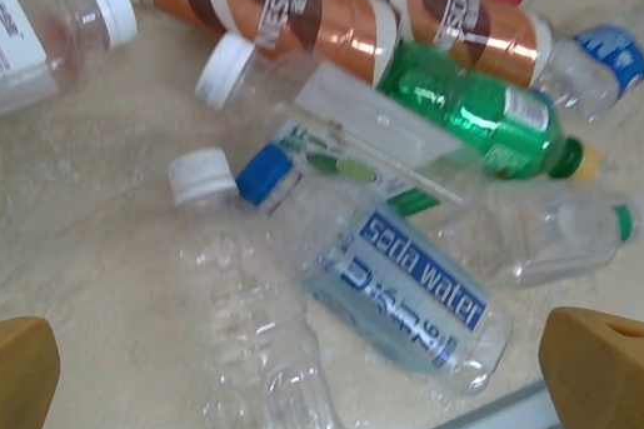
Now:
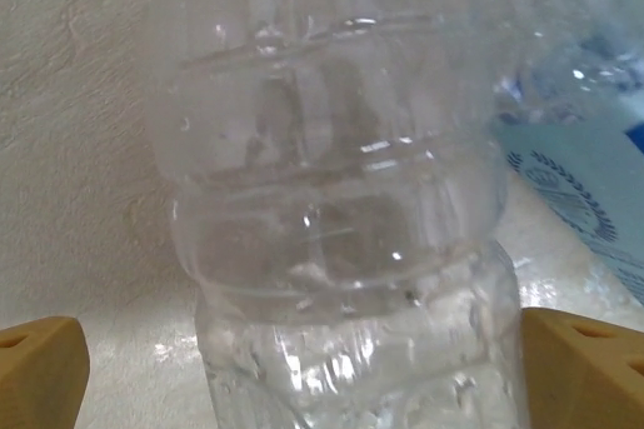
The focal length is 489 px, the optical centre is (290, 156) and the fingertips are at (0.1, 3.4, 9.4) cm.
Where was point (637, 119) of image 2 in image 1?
[341, 271]
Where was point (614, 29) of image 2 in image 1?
[328, 245]
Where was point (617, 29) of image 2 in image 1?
[328, 245]
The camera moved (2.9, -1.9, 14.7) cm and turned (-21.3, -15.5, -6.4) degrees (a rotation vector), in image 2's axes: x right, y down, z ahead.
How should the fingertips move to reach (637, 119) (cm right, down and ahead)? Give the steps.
In image 1: (341, 271)
Lens distortion: small
Corrected for the turn = (341, 271) rotated by (21.3, 15.5, 6.4) degrees = (477, 100)
Parallax in x = 477 - 637 = -160 px
Pixels from centre = 477 - 290 = 187 px
Depth = (focal length * move right - pixels from centre * move ahead) / parallax = (489 * 2.9 - 187 * 14.7) / (-160) = (1418.1 - 2748.9) / (-160) = -1330.8 / (-160) = 8.3 cm
Right of the camera = (x - centre x) * depth / focal length = (637 - 290) * 8.3 / 489 = 5.9 cm
Down from the camera = (y - centre y) * depth / focal length = (119 - 156) * 8.3 / 489 = -0.6 cm
From the fingertips = (right, down, depth) - fingertips = (5.9, -0.6, 8.3) - (0.1, 3.4, 9.4) = (5.8, -4.0, -1.1) cm
Between the fingers? no
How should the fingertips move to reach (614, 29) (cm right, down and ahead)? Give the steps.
In image 1: (328, 245)
Lens distortion: small
Corrected for the turn = (328, 245) rotated by (21.3, 15.5, 6.4) degrees = (468, 72)
Parallax in x = 468 - 614 = -146 px
Pixels from centre = 468 - 290 = 178 px
Depth = (focal length * move right - pixels from centre * move ahead) / parallax = (489 * 2.9 - 178 * 14.7) / (-146) = (1418.1 - 2616.6) / (-146) = -1198.5 / (-146) = 8.2 cm
Right of the camera = (x - centre x) * depth / focal length = (614 - 290) * 8.2 / 489 = 5.4 cm
Down from the camera = (y - centre y) * depth / focal length = (29 - 156) * 8.2 / 489 = -2.1 cm
From the fingertips = (right, down, depth) - fingertips = (5.4, -2.1, 8.2) - (0.1, 3.4, 9.4) = (5.3, -5.5, -1.2) cm
Between the fingers? no
